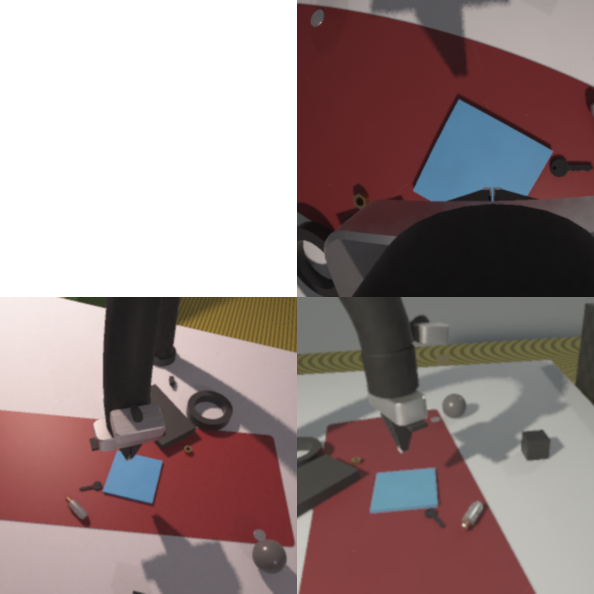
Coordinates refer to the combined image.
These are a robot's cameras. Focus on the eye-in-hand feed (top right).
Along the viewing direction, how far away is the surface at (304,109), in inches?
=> I'd say 10.5 in.
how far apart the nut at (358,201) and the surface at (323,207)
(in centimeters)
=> I'd say 6.2 cm.
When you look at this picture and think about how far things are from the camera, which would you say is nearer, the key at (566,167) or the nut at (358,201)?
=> Should be the key.
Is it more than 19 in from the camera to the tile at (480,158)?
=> No.
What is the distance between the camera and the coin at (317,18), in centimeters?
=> It's about 24.8 cm away.
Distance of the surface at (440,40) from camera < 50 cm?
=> Yes.
